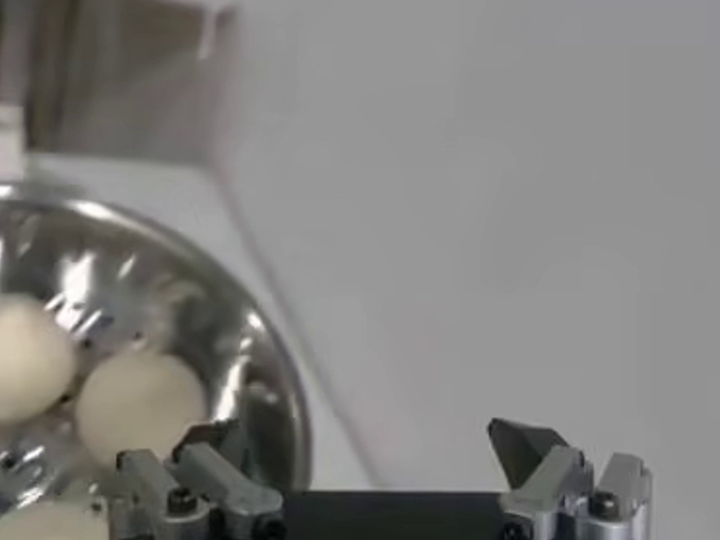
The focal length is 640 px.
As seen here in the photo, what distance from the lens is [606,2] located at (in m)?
0.44

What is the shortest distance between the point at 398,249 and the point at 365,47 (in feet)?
0.71

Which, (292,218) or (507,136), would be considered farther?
(292,218)

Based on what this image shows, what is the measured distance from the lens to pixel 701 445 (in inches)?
14.73

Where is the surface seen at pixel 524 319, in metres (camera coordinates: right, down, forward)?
(0.126, 0.038, 0.491)

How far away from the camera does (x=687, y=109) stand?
0.39 meters

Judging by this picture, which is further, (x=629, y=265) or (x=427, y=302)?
(x=427, y=302)

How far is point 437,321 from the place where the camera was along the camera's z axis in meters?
0.57

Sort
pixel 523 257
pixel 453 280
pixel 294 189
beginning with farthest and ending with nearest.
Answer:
pixel 294 189, pixel 453 280, pixel 523 257

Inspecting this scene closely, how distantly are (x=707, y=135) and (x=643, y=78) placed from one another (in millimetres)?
62

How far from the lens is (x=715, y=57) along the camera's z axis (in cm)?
37.2

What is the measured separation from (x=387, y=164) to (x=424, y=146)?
50 millimetres

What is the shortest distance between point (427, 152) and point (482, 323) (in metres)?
0.17

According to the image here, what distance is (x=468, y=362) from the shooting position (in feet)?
1.77

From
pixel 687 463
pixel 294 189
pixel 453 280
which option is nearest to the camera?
pixel 687 463

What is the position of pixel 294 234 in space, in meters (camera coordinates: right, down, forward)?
(-0.079, -0.042, 0.756)

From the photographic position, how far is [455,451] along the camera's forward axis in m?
0.55

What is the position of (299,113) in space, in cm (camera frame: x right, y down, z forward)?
(-7.2, -18.5, 75.4)

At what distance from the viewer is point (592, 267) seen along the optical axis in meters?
0.44

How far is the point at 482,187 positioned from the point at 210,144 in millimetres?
485

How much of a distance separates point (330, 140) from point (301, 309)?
19.2cm

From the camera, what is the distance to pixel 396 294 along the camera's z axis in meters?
0.61

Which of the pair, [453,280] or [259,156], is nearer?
[453,280]
